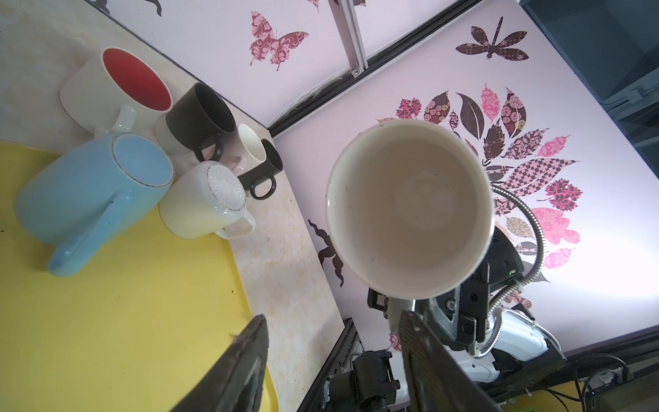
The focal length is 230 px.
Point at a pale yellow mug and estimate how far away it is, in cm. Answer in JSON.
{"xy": [199, 210], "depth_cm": 30.5}
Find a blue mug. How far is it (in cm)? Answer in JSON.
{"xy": [81, 192], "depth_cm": 19.6}
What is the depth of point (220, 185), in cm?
33.1
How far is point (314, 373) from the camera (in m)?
0.483
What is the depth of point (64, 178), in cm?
19.6
